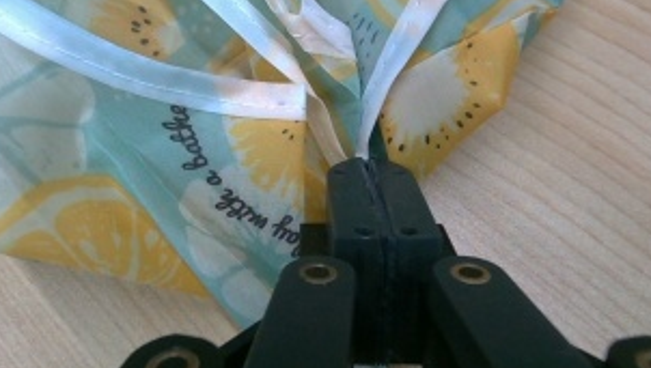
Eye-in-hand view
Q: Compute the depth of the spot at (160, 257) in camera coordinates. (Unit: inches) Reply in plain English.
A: The camera sees the spot at (160, 257) at a depth of 3.6 inches.
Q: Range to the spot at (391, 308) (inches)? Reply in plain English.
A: The depth of the spot at (391, 308) is 3.1 inches.
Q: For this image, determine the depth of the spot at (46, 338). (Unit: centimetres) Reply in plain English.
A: The estimated depth of the spot at (46, 338) from the camera is 11.1 centimetres.
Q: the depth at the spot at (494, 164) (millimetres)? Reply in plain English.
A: The spot at (494, 164) appears at a camera distance of 118 millimetres.
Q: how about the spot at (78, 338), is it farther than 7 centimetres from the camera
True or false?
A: True.
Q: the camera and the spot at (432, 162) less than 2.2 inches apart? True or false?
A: False.
